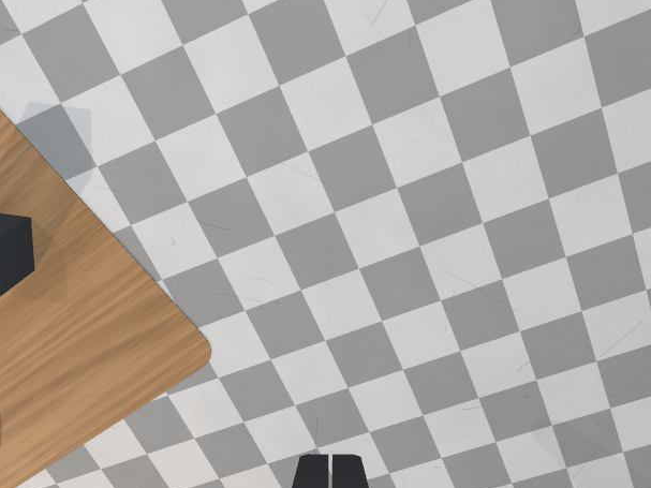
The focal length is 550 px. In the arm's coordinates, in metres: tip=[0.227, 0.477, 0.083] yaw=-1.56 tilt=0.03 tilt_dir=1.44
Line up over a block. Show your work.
Block: at (5, 251)
Spot straight below the gripper: (340, 247)
Error right in the image ≈ -0.126 m
Error up in the image ≈ 0.004 m
Image right, in the arm's axes = (cos(yaw), sin(yaw)) = (cos(-1.56), sin(-1.56)) = (0.011, -1.000)
Image up, in the arm's axes = (-sin(yaw), cos(yaw)) = (1.000, 0.011)
Move = error right * image right + error up * image up = -0.126 * (0.011, -1.000) + 0.004 * (1.000, 0.011) = (0.003, 0.126) m
Goal = tip + move = (0.227, 0.477) + (0.003, 0.126) = (0.230, 0.603) m
Distance to move = sqrt(0.003^2 + 0.126^2) = 0.126 m
Lined up before the move (within 0.02 m)? 0.126 >= 0.02, so no
